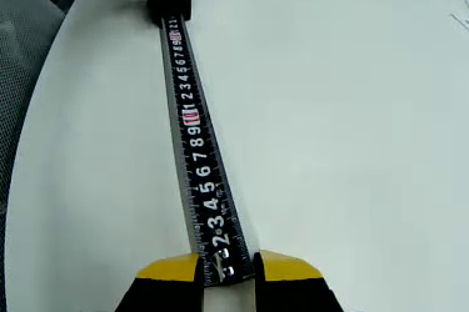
Prompt: What gripper opening do I need for the tape measure? Roughly is fine.
Response: 26 mm

